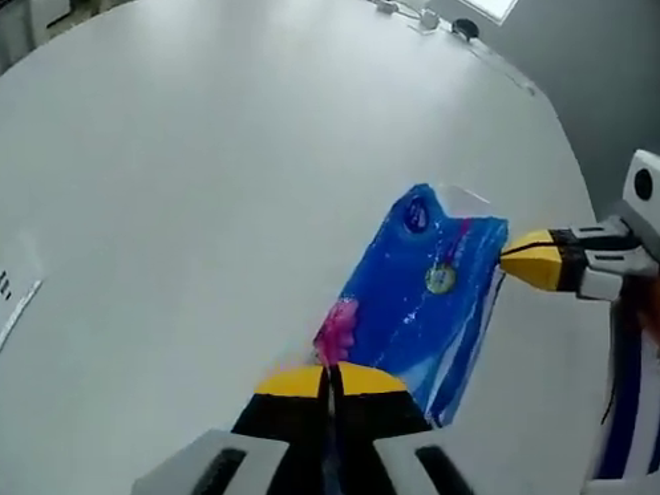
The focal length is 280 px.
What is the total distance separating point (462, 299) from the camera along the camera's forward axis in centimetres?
14.8

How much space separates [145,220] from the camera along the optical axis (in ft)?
0.517

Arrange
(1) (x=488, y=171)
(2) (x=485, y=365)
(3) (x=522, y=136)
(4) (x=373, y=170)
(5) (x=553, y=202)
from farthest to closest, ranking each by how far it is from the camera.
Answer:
(3) (x=522, y=136)
(5) (x=553, y=202)
(1) (x=488, y=171)
(4) (x=373, y=170)
(2) (x=485, y=365)

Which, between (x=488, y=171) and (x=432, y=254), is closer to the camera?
(x=432, y=254)

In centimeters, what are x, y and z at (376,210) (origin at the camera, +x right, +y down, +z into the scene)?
(3.6, -2.9, 21.4)

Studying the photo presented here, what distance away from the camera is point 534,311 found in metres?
0.218

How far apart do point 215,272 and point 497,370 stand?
21.9 centimetres

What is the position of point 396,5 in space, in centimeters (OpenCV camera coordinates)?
(24.0, -87.2, 70.9)

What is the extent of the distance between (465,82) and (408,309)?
541 mm

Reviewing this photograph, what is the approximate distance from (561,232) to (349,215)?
17.3 cm

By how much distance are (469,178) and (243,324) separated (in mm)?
268

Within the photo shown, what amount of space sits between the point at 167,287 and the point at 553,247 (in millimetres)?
257

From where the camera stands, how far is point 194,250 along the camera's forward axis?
160 millimetres

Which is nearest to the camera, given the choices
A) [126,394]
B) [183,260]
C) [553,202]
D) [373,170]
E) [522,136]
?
[126,394]

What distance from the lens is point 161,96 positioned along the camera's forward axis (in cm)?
21.2

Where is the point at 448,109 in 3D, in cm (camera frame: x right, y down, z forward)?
(17.3, -20.1, 34.8)

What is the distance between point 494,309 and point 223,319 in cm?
20.7

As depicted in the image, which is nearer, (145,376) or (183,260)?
(145,376)

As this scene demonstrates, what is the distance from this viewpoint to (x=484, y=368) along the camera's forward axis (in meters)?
0.176

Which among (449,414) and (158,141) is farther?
(158,141)

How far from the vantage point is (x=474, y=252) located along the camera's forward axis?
6.34 inches

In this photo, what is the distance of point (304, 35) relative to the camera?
352 mm

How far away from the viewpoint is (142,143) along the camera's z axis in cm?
18.2
